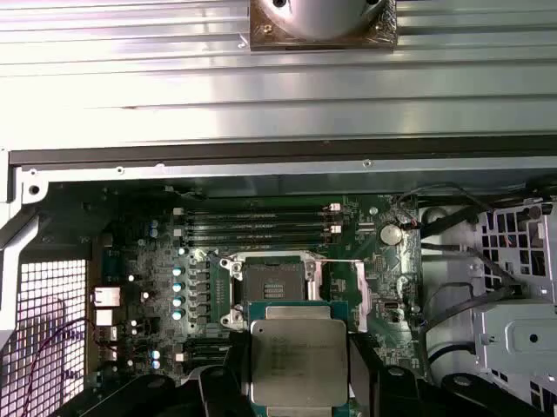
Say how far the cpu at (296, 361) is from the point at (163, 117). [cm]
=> about 31.2cm
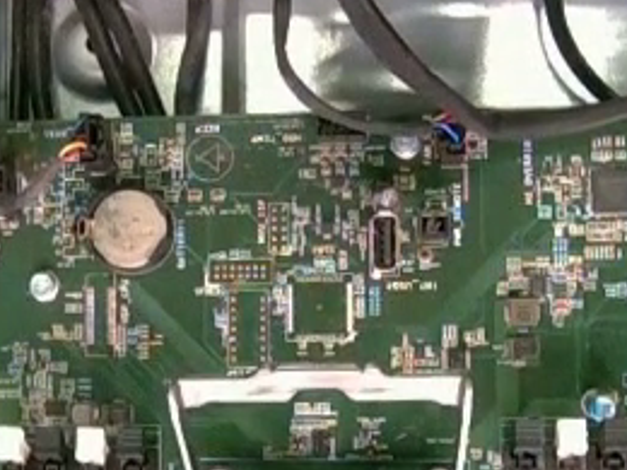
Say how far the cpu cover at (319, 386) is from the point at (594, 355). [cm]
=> about 6.9cm
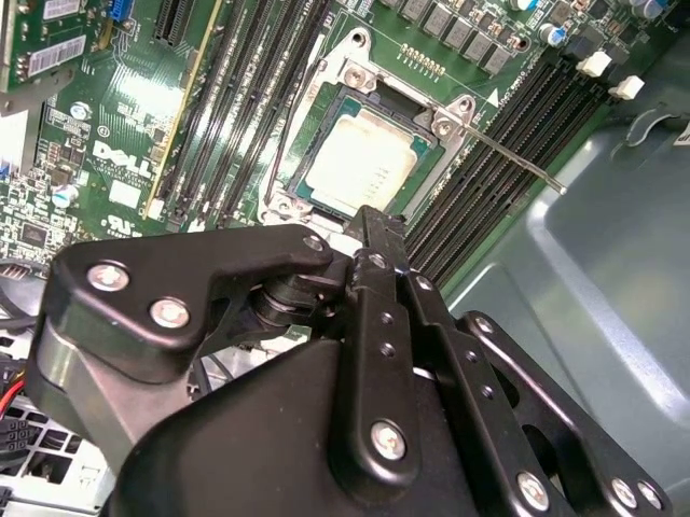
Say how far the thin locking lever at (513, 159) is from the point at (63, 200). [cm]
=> about 21.6cm
